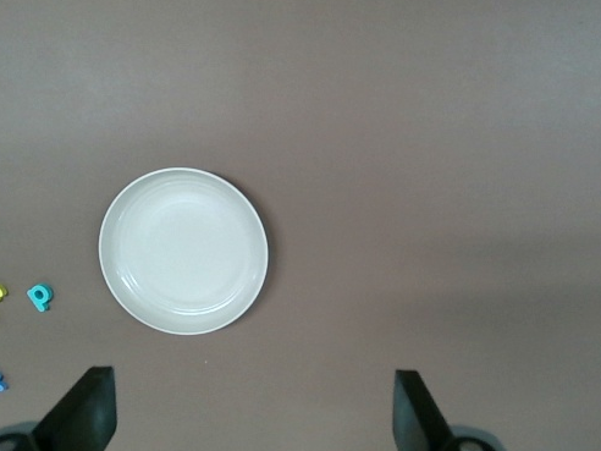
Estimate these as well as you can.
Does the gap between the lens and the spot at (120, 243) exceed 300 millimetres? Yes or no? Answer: yes
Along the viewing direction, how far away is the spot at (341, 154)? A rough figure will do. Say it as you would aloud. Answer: five hundred forty-five millimetres
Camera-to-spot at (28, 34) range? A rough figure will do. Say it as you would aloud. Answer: five hundred thirty millimetres
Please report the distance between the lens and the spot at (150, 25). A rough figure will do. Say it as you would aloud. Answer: five hundred twenty-five millimetres
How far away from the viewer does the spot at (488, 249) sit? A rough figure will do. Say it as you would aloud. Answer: five hundred fifty-nine millimetres
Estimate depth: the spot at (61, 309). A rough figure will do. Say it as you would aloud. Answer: five hundred eighty-nine millimetres
